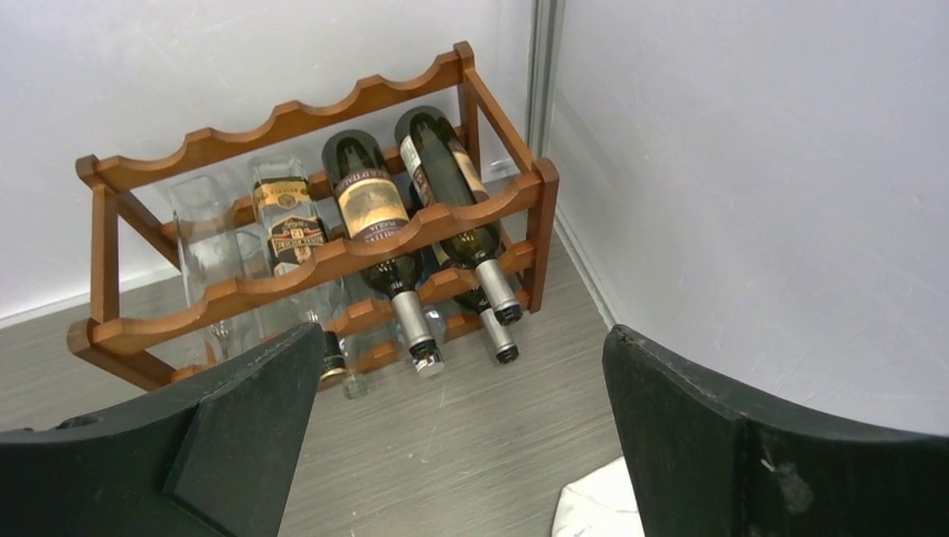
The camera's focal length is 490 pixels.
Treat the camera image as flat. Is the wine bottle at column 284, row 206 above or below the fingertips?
above
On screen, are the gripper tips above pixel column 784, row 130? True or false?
false
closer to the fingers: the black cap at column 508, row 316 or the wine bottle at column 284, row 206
black cap
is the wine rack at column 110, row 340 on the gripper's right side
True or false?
false
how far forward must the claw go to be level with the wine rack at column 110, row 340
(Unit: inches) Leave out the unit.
5.0
